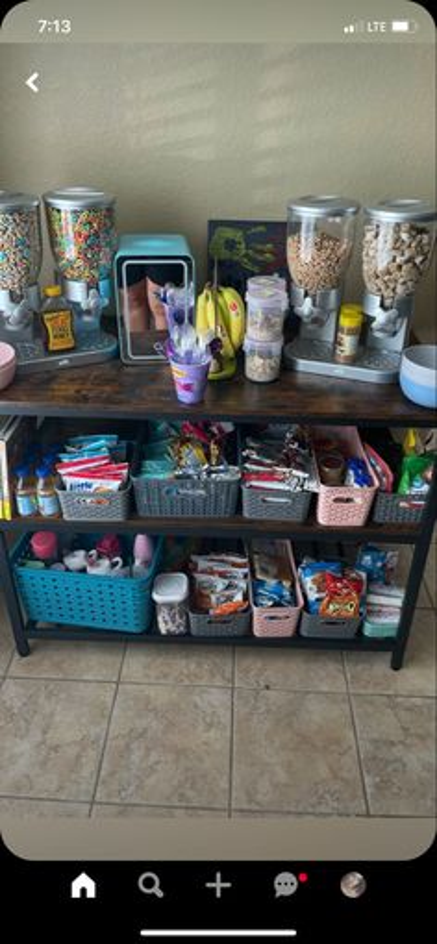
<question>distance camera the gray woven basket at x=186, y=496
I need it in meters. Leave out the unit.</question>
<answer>2.04</answer>
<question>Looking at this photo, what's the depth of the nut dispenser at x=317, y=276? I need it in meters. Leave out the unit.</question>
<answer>1.95</answer>
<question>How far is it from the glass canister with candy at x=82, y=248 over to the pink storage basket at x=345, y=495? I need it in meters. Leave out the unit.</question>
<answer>0.82</answer>
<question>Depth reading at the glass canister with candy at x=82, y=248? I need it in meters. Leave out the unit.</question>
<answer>1.94</answer>
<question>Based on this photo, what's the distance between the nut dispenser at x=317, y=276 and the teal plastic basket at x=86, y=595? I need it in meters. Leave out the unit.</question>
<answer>0.97</answer>
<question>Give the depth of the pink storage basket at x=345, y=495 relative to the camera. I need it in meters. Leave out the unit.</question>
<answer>2.00</answer>
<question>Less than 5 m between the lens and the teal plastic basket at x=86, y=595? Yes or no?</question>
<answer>Yes.</answer>
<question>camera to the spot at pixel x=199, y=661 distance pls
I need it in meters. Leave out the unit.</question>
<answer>2.28</answer>
